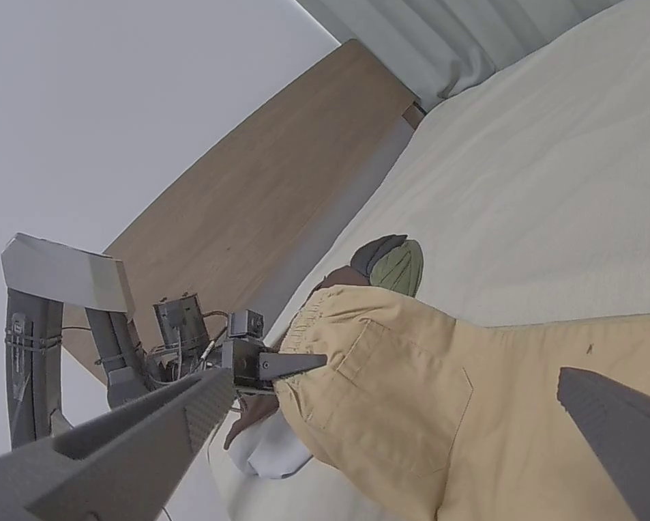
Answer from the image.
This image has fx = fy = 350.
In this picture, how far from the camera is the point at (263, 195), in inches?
44.1 inches
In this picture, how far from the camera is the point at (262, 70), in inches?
48.4 inches
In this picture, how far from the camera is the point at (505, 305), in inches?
15.2 inches
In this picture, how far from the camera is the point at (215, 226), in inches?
41.7 inches
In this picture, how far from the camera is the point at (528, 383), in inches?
10.5 inches
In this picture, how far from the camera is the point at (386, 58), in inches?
50.1 inches
